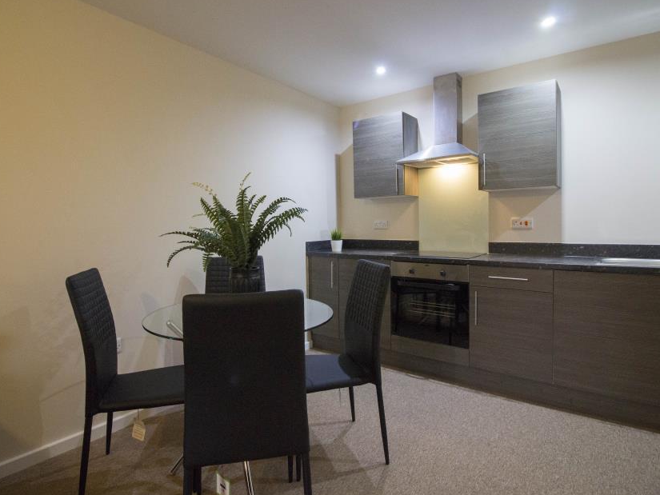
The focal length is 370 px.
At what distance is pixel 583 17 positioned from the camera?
2.54 m

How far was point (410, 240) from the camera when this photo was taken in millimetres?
3936

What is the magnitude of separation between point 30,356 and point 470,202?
137 inches

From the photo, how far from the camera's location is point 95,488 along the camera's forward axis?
5.90ft

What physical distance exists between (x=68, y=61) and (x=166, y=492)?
95.0 inches

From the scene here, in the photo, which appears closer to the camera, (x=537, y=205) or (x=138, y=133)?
(x=138, y=133)

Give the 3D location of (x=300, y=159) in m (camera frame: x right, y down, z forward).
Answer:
(-0.31, -0.90, 3.80)

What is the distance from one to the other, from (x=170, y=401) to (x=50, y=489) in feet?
2.75

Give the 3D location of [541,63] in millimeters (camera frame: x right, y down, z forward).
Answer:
(1744, -1531, 3183)

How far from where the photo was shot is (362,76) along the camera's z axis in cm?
343

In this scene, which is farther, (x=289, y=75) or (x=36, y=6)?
(x=289, y=75)

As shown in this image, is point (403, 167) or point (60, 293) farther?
point (403, 167)

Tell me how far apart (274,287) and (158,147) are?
159cm

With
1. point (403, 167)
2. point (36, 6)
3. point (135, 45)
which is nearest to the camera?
point (36, 6)

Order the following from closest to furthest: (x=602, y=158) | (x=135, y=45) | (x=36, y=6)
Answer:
(x=36, y=6)
(x=135, y=45)
(x=602, y=158)

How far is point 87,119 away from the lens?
7.17 ft

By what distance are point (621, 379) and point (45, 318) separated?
11.3ft

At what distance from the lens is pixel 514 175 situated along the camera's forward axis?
121 inches

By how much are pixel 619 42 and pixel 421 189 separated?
1819 mm

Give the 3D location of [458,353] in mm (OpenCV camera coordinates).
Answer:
(995, 820, 3009)

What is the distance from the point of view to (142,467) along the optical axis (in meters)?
1.96

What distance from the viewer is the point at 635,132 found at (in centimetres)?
287

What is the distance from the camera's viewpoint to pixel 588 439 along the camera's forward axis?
7.58ft
